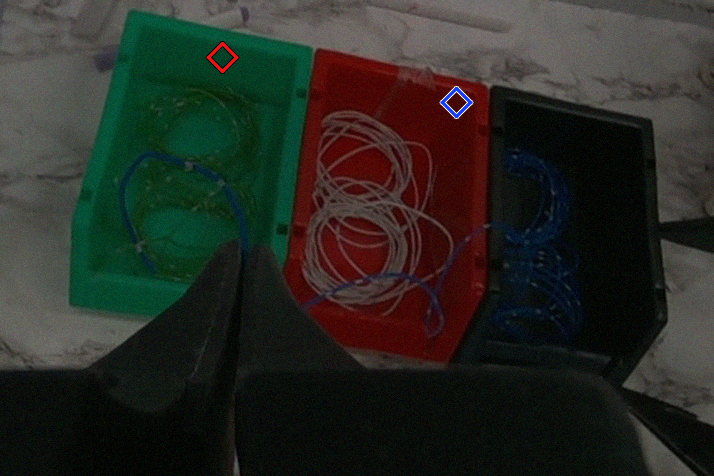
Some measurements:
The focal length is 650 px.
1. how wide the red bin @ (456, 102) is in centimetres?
12.1
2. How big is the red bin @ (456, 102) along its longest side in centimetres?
18.2
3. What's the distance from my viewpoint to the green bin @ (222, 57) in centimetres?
42.7
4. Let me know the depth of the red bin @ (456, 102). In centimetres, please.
44.1
